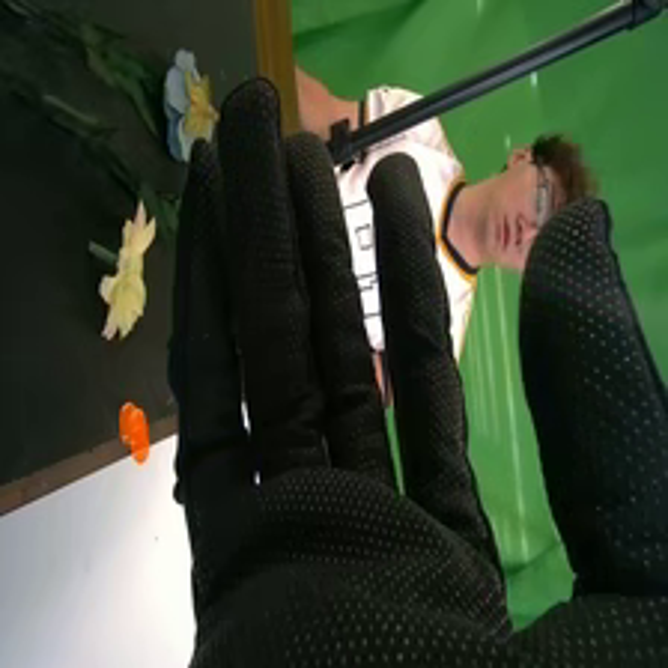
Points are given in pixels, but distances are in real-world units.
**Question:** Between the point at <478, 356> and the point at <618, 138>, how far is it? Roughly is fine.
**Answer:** About 0.7 m.

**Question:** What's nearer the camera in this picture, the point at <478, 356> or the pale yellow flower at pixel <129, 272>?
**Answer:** It's the pale yellow flower at pixel <129, 272>.

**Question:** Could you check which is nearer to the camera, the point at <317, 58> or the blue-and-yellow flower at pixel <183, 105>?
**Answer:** The closer one is the blue-and-yellow flower at pixel <183, 105>.

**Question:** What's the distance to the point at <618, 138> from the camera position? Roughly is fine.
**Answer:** Depth: 1.3 m.

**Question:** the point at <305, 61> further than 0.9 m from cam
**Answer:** yes

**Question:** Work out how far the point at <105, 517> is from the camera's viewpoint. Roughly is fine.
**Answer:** 0.2 m.

